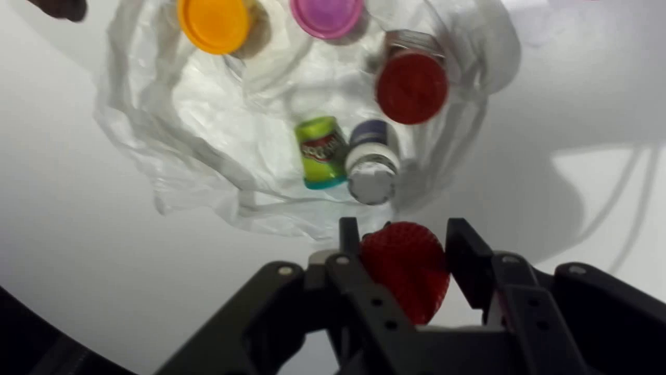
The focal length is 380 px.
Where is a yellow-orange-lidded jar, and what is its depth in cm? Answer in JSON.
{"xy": [216, 20], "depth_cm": 27.7}
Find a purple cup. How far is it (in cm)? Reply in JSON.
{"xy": [327, 17], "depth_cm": 26.8}
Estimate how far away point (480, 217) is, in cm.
40.3
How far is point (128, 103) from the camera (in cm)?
30.5
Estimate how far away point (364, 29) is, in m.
0.307
